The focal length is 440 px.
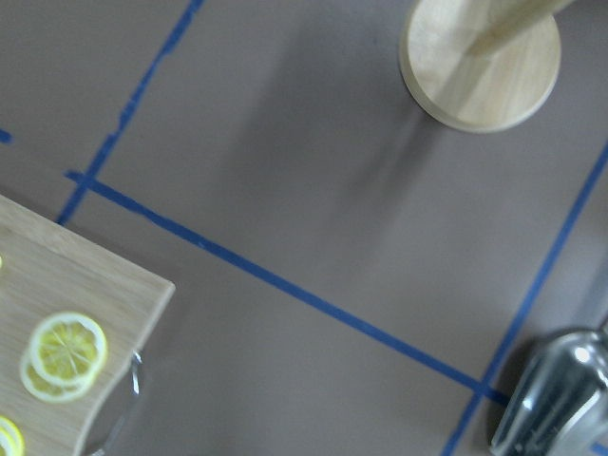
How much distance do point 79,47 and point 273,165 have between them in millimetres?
193

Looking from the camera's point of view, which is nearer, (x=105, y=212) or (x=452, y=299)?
(x=105, y=212)

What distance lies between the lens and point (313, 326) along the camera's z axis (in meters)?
0.391

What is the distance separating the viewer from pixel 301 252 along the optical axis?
0.391m

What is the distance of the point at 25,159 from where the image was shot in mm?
370

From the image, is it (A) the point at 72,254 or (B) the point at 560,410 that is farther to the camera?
(B) the point at 560,410

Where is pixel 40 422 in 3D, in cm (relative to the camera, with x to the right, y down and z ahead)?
(-21.4, 15.8, 35.3)

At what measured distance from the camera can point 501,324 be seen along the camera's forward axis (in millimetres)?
406

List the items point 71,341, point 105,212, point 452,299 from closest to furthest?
1. point 71,341
2. point 105,212
3. point 452,299

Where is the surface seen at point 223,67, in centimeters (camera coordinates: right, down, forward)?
(-7.2, -14.0, 38.7)

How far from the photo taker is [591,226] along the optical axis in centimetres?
41.6

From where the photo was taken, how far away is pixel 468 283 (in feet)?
1.326

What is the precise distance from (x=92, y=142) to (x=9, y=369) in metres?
0.197

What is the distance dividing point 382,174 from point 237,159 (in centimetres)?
13.1

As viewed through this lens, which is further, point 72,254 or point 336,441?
point 336,441

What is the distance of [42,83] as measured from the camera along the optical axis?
37.2 centimetres

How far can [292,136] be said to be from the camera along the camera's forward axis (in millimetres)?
391

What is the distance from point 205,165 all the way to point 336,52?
0.510ft

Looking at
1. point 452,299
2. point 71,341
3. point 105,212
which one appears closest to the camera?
point 71,341

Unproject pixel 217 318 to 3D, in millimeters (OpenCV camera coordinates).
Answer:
(-77, 81, 383)

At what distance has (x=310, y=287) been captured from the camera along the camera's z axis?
0.391 meters

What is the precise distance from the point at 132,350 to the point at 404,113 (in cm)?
31.2

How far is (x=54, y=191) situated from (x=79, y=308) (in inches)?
4.00
